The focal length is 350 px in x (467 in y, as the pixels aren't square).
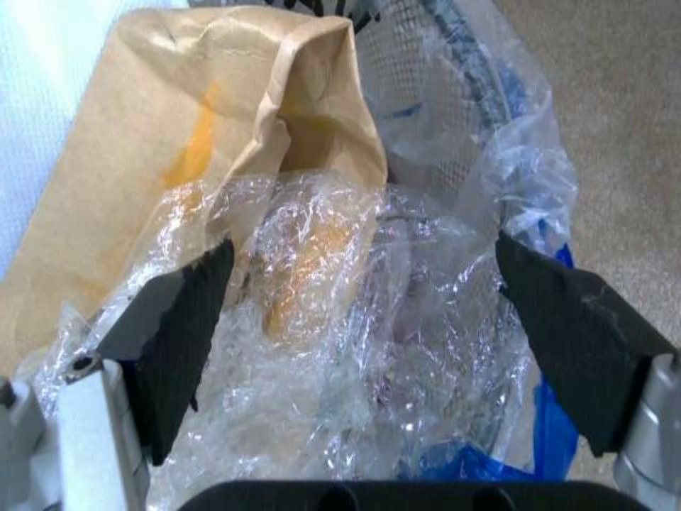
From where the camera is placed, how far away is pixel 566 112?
485 mm

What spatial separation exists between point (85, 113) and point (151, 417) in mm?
122

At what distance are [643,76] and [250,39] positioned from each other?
0.590m

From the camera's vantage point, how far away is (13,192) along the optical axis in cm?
13.9

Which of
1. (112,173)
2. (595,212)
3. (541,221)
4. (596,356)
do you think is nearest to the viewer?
(596,356)

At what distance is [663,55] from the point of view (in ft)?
1.615

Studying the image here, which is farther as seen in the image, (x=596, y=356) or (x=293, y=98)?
(x=293, y=98)

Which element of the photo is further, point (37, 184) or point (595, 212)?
point (595, 212)

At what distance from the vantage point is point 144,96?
15.3cm

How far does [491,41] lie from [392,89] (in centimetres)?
5.2

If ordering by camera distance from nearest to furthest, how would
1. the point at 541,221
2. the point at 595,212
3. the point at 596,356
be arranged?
1. the point at 596,356
2. the point at 541,221
3. the point at 595,212

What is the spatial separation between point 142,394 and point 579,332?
10.7 centimetres

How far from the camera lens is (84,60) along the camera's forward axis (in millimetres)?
145

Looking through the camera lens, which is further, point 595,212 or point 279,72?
point 595,212

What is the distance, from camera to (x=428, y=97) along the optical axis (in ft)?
0.541

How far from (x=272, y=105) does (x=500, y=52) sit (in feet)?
0.311

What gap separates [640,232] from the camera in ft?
1.378

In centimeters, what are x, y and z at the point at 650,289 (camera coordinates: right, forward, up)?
(35.5, 39.8, -3.0)

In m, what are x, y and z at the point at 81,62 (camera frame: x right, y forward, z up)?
(-0.110, 0.144, 0.060)

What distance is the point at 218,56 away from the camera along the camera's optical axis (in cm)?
14.5

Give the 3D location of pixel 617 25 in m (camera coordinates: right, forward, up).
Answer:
(0.411, 0.518, 0.257)

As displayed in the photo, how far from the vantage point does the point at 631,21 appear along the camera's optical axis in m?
0.517

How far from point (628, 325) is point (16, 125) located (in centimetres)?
20.8
